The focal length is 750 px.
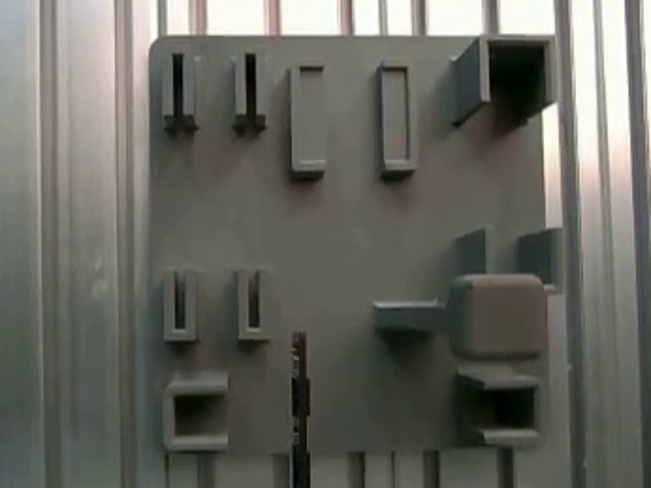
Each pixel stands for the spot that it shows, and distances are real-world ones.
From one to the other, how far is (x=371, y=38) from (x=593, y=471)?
0.257 meters

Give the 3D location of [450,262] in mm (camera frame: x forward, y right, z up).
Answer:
(398, 64, -10)

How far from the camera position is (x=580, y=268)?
1.357 feet

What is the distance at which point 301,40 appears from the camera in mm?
398

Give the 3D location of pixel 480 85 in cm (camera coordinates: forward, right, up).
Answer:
(37.1, 7.3, 7.5)

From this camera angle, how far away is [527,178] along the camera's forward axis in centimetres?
40.9

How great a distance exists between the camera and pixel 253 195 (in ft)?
1.272

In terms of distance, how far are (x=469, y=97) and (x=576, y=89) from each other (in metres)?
0.076

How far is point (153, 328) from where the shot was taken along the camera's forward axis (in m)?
0.379

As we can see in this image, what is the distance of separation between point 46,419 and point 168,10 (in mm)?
224

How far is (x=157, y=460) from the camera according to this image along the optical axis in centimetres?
37.3

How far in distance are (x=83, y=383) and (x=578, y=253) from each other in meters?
0.271

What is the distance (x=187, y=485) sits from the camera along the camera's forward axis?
373mm

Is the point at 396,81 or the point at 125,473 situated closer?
the point at 125,473

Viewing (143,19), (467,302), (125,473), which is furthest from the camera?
(143,19)

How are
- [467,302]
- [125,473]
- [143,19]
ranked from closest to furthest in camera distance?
[467,302]
[125,473]
[143,19]

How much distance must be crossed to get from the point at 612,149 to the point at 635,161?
14mm

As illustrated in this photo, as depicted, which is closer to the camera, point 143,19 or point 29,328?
point 29,328

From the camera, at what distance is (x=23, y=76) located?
384mm

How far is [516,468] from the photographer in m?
0.397

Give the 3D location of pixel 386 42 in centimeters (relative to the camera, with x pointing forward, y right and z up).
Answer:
(40.4, 3.1, 10.5)

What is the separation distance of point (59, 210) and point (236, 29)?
0.134m

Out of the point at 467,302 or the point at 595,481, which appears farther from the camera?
the point at 595,481
